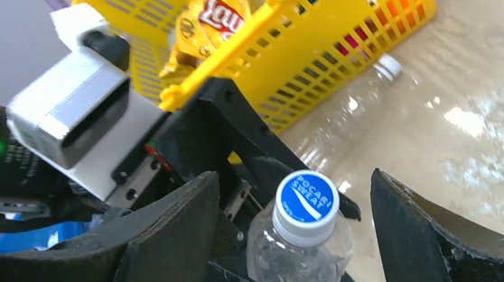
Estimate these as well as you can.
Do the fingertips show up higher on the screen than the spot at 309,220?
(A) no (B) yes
(B)
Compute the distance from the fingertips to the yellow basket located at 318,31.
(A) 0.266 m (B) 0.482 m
(A)
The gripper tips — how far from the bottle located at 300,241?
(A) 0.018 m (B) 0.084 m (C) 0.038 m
(C)
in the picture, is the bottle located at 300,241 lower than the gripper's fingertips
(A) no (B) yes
(B)
